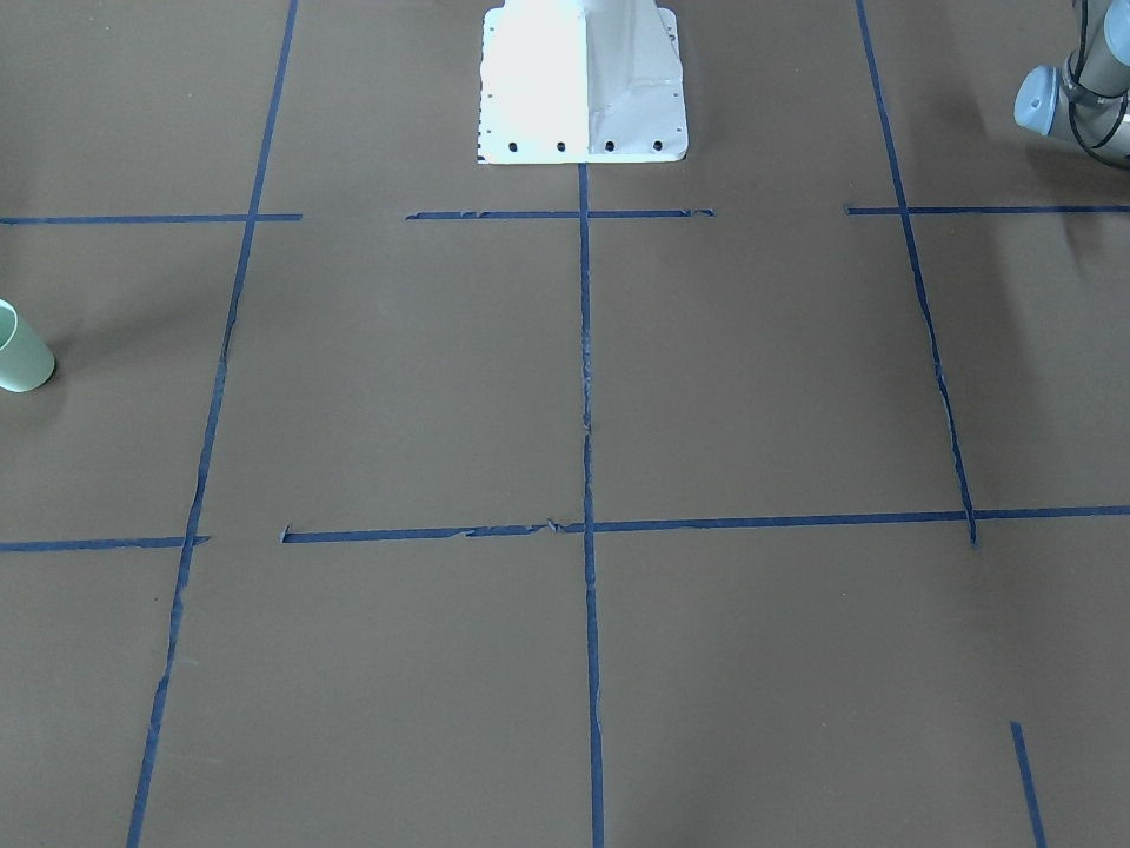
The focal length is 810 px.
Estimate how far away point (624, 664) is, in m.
0.78
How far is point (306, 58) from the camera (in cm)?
108.4
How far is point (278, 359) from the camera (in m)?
0.90
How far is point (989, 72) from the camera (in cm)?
112.5
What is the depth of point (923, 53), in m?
1.14
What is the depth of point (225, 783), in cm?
72.8
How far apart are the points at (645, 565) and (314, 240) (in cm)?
55.4
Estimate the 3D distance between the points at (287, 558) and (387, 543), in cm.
9.7
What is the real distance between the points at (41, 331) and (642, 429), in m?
0.68
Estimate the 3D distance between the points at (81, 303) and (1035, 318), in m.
1.10
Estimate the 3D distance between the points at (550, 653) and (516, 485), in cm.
17.6
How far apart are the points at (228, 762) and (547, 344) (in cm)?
51.5
